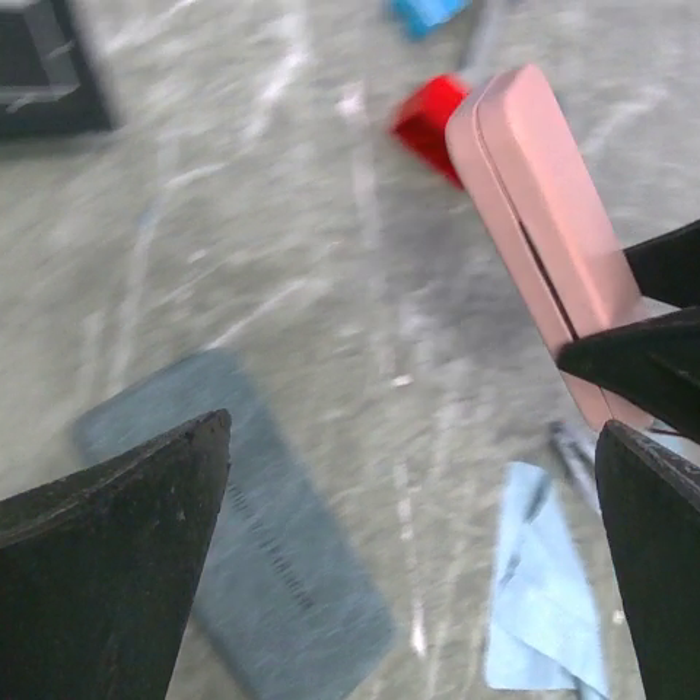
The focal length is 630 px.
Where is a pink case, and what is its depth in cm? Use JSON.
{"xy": [512, 146], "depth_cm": 22.8}
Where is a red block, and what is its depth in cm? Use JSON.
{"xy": [422, 117], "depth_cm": 36.2}
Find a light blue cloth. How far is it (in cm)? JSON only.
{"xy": [543, 655], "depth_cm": 39.4}
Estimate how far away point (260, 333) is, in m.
0.309
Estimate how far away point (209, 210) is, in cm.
30.2
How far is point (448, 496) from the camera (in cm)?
36.7
